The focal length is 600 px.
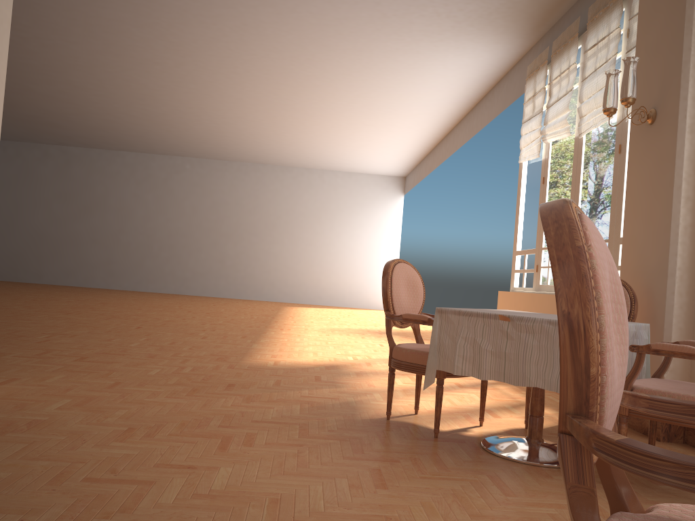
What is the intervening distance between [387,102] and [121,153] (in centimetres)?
984

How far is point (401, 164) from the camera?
1611cm

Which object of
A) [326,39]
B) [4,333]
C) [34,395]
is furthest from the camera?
[326,39]

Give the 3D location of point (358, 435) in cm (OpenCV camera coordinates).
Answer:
(6, 85, 303)

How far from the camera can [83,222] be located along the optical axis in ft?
56.7

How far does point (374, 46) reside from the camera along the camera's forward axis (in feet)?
27.0

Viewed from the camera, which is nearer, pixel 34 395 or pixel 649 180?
pixel 34 395

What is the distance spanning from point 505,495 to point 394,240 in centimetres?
1568

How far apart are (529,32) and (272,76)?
4237 millimetres

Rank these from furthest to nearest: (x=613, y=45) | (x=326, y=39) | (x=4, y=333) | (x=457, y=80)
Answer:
(x=457, y=80) → (x=326, y=39) → (x=4, y=333) → (x=613, y=45)

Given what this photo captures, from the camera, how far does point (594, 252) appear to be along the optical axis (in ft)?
2.74

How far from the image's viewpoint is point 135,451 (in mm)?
2487

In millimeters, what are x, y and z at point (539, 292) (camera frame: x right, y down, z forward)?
(2126, 269, 6672)

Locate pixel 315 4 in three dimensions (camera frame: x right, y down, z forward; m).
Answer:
(-0.38, -3.11, 7.11)

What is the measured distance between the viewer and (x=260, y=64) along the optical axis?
9.27 metres

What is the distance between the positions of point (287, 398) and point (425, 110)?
832 cm

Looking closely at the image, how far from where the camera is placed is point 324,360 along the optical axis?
226 inches

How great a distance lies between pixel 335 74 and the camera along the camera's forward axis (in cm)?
947

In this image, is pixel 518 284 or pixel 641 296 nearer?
pixel 641 296

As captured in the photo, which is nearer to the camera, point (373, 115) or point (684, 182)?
point (684, 182)

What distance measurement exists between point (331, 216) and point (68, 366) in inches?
540

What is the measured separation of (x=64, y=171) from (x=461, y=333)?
1710 centimetres

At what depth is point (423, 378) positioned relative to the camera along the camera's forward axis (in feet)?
16.7
